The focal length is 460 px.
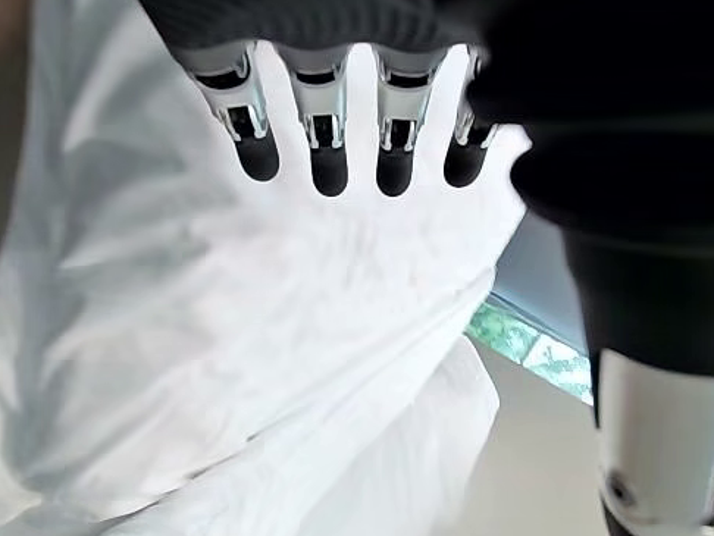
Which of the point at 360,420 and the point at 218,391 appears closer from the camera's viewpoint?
the point at 218,391

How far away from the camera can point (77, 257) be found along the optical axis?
0.282 m

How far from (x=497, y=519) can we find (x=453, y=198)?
86.2 centimetres

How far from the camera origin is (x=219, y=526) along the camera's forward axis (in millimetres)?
431

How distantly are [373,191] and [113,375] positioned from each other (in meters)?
0.240

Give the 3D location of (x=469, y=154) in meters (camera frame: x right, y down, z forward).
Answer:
(0.038, -0.038, 0.156)

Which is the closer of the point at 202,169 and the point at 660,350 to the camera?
the point at 660,350

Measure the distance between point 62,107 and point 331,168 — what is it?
0.183 m

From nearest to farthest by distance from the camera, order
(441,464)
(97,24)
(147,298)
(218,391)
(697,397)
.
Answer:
(697,397), (97,24), (147,298), (218,391), (441,464)

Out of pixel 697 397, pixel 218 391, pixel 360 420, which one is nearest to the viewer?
pixel 697 397

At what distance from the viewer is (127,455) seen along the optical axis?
348 mm

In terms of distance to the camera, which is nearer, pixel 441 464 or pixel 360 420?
pixel 360 420

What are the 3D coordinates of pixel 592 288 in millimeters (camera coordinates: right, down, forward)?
(31, 3, 60)

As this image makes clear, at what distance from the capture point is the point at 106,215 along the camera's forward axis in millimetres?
273

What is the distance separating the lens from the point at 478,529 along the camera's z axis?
3.421ft

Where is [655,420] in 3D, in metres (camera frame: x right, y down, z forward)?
(0.039, 0.020, 0.060)

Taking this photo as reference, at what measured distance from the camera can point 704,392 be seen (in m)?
0.055

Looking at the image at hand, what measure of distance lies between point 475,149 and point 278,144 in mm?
164

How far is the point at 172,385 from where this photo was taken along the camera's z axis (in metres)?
0.334

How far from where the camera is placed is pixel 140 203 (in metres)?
0.271

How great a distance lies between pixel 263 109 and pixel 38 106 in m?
0.200

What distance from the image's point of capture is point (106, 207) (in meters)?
0.271

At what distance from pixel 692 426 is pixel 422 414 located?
3.057 ft
